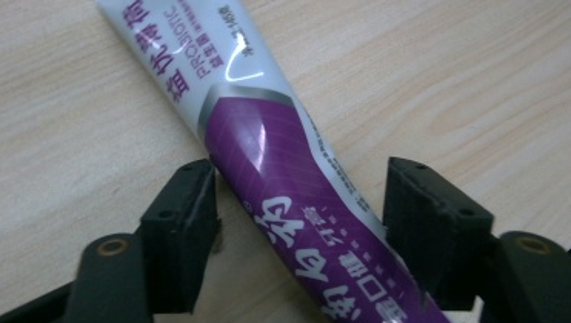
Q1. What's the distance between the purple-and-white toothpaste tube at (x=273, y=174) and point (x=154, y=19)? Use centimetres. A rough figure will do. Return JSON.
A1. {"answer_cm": 6}

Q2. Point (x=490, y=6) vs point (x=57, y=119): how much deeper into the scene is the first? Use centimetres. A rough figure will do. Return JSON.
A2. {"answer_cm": 4}

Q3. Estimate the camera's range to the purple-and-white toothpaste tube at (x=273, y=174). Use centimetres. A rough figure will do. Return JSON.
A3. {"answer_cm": 8}

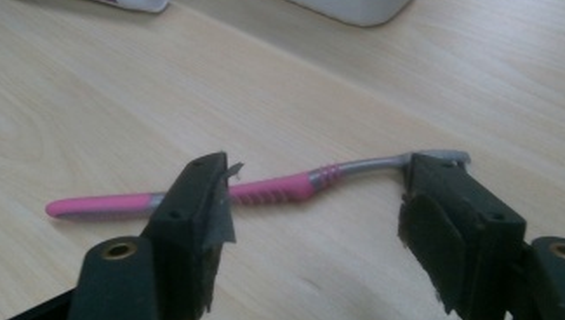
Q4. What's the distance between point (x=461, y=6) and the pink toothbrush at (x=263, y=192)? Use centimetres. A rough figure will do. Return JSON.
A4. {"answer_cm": 17}

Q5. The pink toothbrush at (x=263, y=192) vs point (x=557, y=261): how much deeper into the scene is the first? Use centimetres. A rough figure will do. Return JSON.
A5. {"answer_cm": 10}

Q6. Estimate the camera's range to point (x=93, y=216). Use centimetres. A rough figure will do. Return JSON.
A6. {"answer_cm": 17}

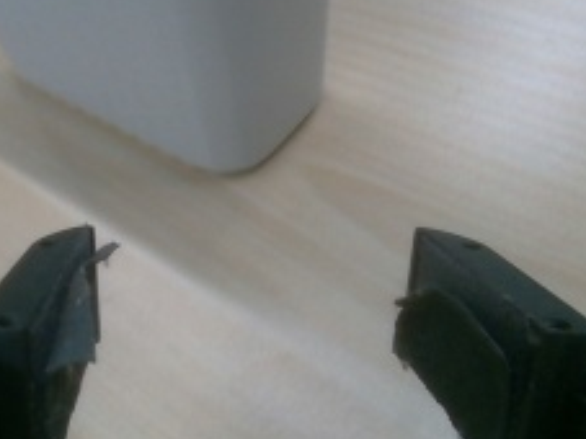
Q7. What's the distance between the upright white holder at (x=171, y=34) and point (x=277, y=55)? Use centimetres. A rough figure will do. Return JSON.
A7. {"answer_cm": 4}

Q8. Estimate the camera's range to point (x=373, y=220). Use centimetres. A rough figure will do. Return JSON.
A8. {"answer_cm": 20}

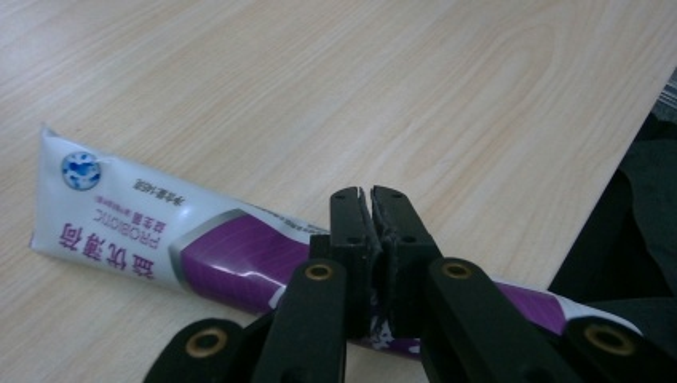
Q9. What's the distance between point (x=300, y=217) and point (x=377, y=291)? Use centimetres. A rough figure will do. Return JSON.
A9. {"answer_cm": 6}

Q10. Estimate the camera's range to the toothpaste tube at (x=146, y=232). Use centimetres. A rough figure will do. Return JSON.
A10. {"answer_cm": 11}

